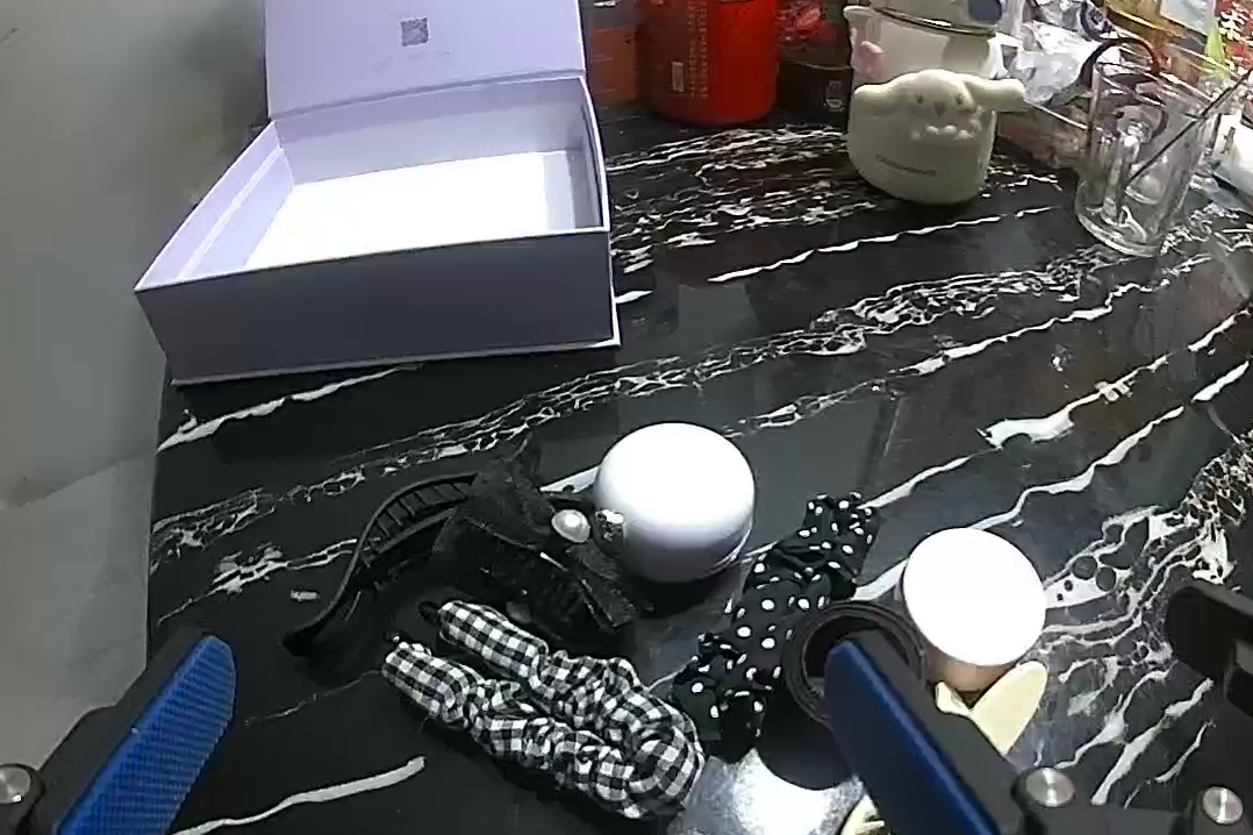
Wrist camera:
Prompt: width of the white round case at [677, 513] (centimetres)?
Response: Approximately 5.0 cm.

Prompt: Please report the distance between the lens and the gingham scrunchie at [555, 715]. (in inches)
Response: Around 7.1 in.

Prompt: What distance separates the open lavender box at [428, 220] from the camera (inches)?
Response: About 16.4 in from the camera.

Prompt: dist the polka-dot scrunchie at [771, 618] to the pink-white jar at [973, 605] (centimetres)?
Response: Just about 6.5 cm.

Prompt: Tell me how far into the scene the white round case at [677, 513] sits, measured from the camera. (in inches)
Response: The depth is 8.0 in.

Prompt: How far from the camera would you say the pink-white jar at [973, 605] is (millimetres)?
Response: Somewhere near 177 mm.

